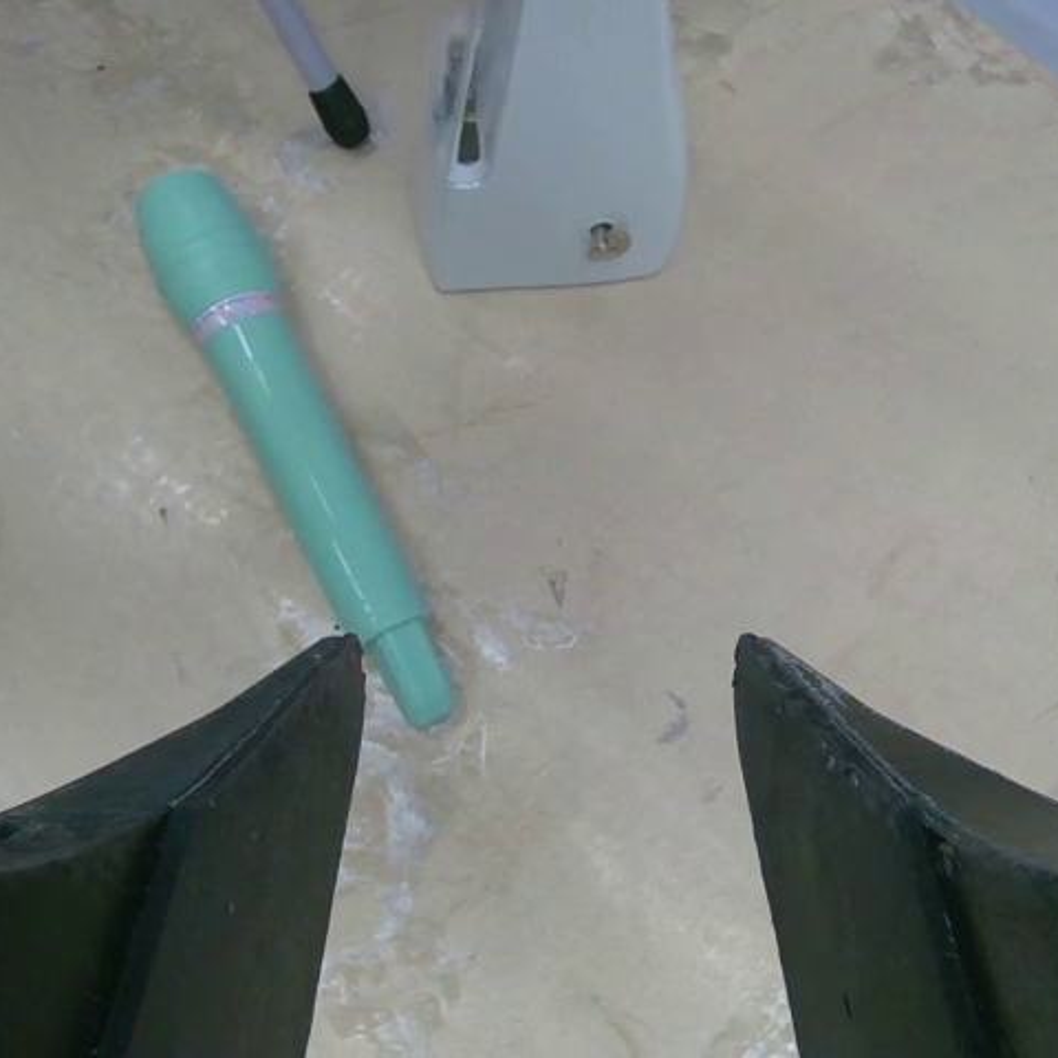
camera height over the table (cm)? ~37.6 centimetres
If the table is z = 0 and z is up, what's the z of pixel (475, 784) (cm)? ~0.0 centimetres
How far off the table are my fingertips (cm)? ~22.6 centimetres
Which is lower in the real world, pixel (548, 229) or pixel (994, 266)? Pixel (994, 266)
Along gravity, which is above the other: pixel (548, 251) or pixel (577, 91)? Pixel (577, 91)
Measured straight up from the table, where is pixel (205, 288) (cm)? ~4.0 centimetres
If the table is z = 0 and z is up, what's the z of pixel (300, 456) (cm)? ~3.2 centimetres
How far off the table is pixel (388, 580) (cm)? ~2.9 centimetres
